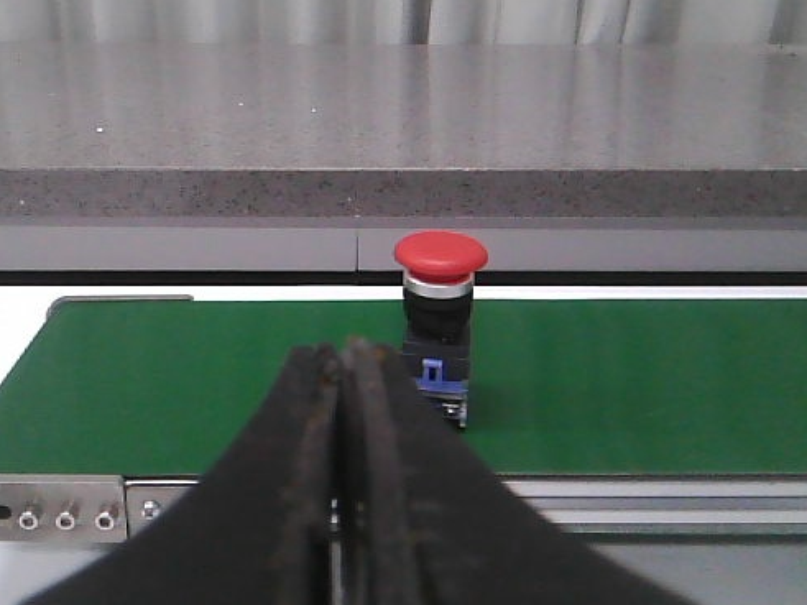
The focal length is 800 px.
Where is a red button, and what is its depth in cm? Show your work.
Position in the image: (438, 257)
Edge pixels: (395, 257), (487, 257)
Apparent size = 487 − 395 = 92 px
True size ≈ 3.9 cm
Distance from the camera = focal length × true size ÷ apparent size = 800 × 3.9 ÷ 92 = 33.9 cm
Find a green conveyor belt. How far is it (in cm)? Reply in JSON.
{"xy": [638, 385], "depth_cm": 36.6}
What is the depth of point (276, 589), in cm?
6.2
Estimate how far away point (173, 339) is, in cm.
41.1
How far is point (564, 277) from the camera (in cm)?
62.8
